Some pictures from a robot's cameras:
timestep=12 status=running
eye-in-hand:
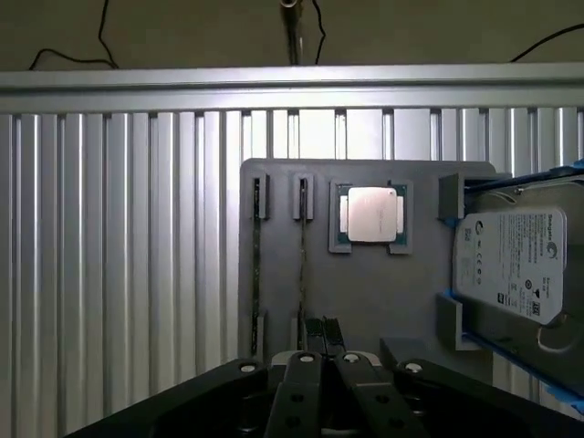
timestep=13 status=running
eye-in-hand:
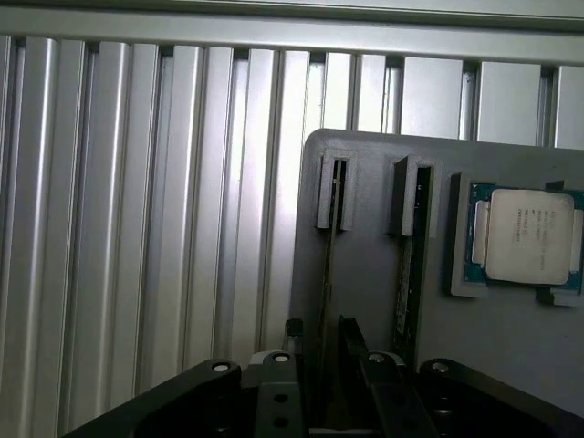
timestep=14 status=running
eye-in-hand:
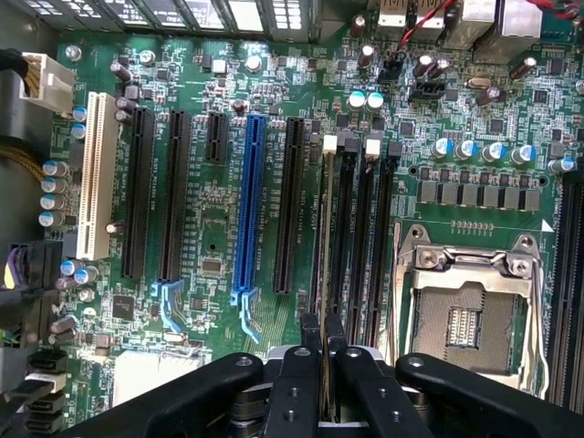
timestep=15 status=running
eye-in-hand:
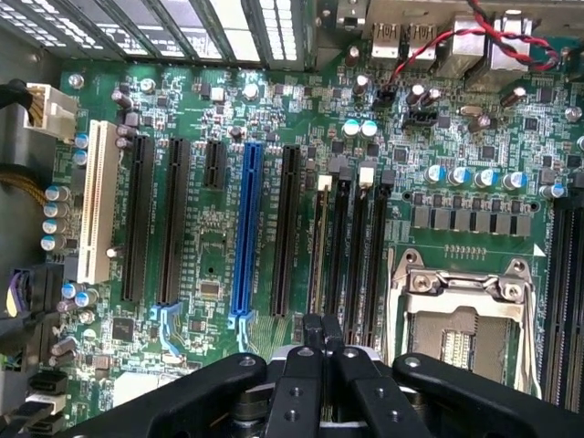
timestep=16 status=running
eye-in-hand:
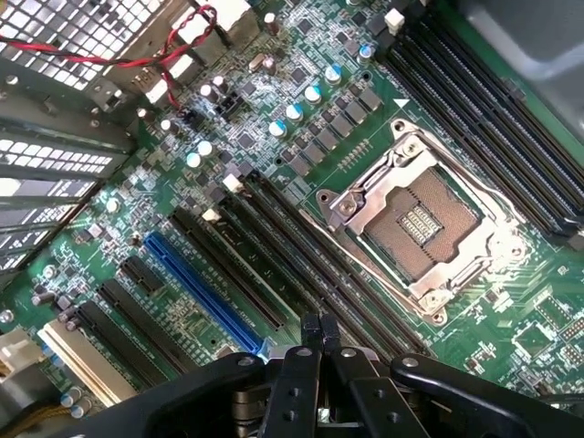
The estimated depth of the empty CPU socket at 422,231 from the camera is 198 millimeters.
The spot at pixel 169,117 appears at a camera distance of 204 millimeters.
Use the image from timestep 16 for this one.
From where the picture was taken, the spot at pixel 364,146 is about 197 millimeters away.
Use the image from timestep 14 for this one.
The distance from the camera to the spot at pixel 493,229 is 184 millimeters.
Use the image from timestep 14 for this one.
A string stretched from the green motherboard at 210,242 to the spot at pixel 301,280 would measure 53 millimeters.
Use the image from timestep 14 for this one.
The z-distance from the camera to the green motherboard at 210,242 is 193 millimeters.
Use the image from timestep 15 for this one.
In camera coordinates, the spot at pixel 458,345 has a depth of 187 millimeters.
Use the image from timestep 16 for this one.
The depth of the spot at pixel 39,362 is 222 millimeters.
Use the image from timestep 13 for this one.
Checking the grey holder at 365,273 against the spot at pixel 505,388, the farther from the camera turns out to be the grey holder at 365,273.
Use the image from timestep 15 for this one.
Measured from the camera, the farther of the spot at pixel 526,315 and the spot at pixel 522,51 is the spot at pixel 526,315.
